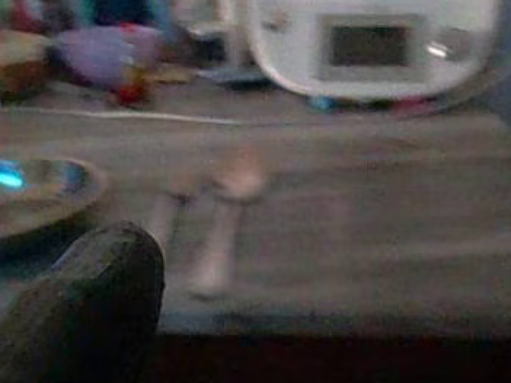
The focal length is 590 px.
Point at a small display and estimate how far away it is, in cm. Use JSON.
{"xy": [358, 47], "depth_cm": 66.0}
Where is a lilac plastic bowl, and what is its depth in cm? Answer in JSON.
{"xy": [93, 51], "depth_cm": 75.2}
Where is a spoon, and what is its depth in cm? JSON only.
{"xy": [239, 179], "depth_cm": 49.3}
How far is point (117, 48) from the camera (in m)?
0.749
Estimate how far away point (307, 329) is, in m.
0.338
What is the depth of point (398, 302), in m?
0.339
